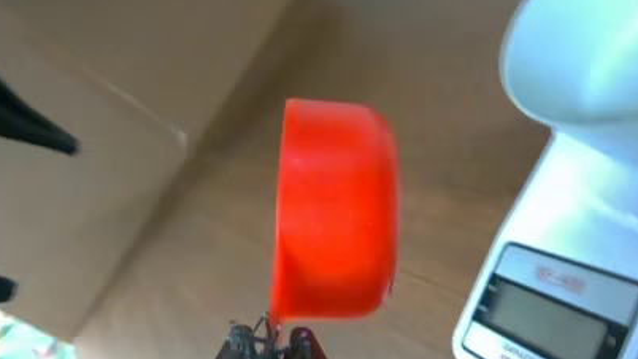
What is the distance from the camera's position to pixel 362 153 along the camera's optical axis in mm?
96

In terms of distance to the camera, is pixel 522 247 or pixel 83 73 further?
pixel 83 73

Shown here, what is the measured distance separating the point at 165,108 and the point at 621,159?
0.806 m

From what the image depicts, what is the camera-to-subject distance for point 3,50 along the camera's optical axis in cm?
77.9

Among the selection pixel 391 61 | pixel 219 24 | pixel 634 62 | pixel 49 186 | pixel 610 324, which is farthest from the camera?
pixel 219 24

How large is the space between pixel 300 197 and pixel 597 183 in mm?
173

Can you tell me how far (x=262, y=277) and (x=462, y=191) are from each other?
211 mm

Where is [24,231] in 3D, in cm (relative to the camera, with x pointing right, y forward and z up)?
(-48.4, 81.2, -8.5)

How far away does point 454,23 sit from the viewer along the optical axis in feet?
1.502

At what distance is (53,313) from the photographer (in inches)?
33.25

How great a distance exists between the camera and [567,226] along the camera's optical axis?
235mm

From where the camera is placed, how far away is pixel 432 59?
0.451 m

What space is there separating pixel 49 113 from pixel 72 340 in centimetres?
37.7

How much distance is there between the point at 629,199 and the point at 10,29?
87.6 cm

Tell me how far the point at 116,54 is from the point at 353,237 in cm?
86.9

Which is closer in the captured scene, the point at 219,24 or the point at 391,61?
the point at 391,61

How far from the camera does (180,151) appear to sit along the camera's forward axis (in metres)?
0.915

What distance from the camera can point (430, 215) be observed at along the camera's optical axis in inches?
13.50

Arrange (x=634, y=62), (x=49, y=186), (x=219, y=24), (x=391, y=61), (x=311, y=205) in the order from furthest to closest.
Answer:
(x=219, y=24) > (x=49, y=186) > (x=391, y=61) > (x=634, y=62) > (x=311, y=205)

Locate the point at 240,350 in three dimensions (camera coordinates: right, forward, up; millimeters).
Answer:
(-12, 81, -27)

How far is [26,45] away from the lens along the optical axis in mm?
791

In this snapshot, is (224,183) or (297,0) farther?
(297,0)

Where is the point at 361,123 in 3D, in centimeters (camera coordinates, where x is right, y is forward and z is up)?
(0.8, 10.2, 1.1)
